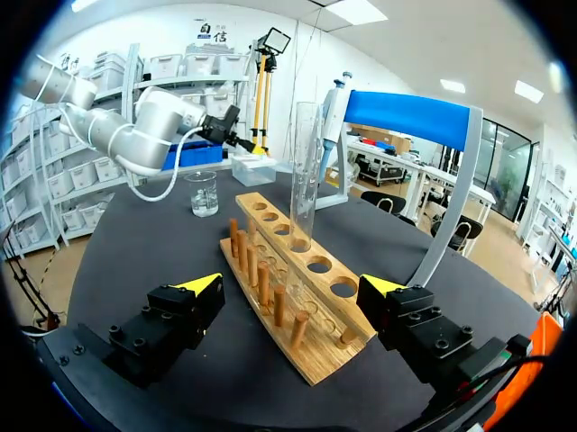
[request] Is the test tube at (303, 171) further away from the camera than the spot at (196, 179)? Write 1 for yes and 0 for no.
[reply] 0
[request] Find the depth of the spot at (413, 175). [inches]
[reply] The camera is 59.1 inches from the spot at (413, 175).
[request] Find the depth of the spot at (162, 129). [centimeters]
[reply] The depth is 28.5 centimeters.
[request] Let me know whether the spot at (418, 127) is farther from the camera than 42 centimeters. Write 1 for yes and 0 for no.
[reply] 0
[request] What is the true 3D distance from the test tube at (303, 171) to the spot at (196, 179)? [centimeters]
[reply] Close to 30.2 centimeters.
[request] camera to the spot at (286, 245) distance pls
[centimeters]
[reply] 17.8 centimeters.
